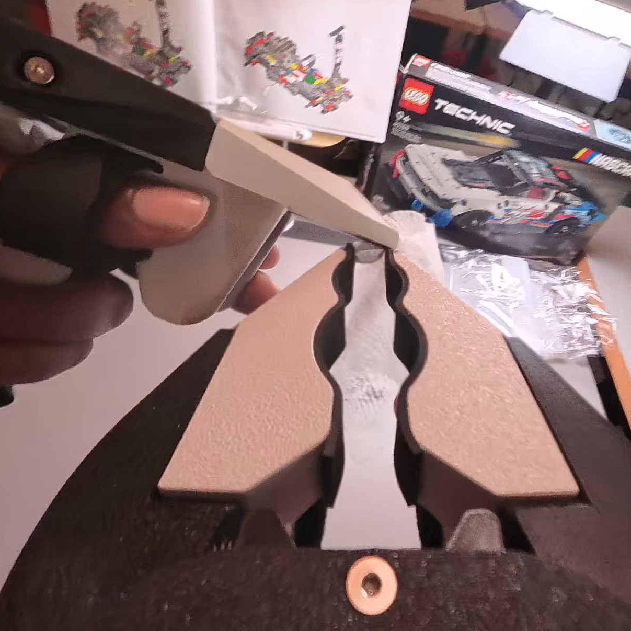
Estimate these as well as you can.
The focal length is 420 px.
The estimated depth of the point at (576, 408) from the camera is 7.2 centimetres.
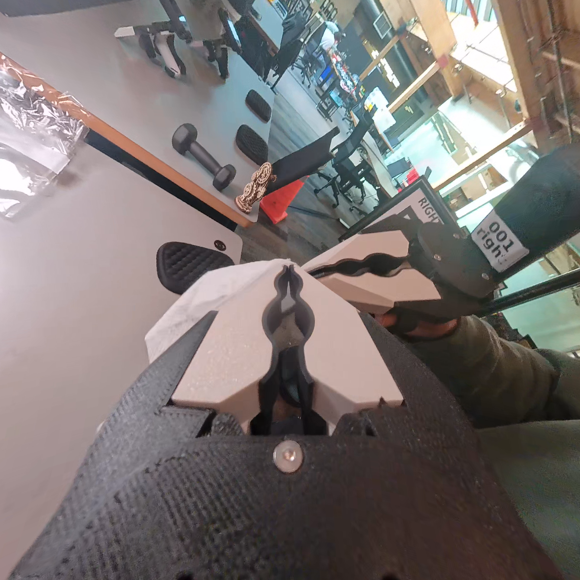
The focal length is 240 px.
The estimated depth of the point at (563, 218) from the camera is 13.9 centimetres.
